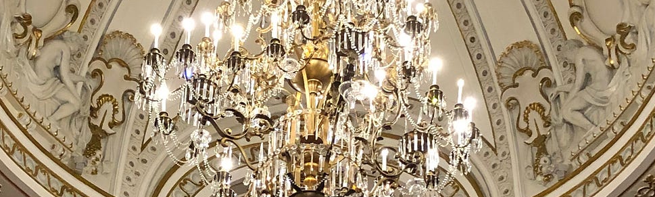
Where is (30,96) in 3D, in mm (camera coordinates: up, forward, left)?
(16, 9543, 2410)

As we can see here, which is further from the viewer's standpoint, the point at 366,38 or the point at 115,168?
the point at 115,168

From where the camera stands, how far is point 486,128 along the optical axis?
10.8 metres

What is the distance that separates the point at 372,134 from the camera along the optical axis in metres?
8.01

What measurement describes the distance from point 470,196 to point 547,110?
3.56 ft

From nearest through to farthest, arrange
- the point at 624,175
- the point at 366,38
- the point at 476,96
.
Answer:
the point at 366,38 → the point at 624,175 → the point at 476,96

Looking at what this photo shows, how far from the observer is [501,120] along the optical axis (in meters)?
10.7

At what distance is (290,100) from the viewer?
27.3ft

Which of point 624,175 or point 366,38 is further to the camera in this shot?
point 624,175

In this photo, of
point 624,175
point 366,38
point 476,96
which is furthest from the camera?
point 476,96

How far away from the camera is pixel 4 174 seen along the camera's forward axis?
9154mm

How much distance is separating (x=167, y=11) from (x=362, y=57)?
331cm

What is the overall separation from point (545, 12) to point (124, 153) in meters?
3.91

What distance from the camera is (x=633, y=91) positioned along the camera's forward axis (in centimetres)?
925

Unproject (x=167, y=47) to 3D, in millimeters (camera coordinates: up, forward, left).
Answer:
(467, 10732, 1452)

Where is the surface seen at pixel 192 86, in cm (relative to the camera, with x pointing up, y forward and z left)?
(7, 738, 85)

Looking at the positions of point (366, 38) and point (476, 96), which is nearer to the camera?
point (366, 38)

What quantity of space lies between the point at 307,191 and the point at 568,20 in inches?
144

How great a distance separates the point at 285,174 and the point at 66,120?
119 inches

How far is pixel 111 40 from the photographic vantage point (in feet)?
34.0

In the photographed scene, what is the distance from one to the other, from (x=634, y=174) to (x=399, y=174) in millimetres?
2184

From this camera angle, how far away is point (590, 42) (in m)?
9.88

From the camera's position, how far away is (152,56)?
24.1ft
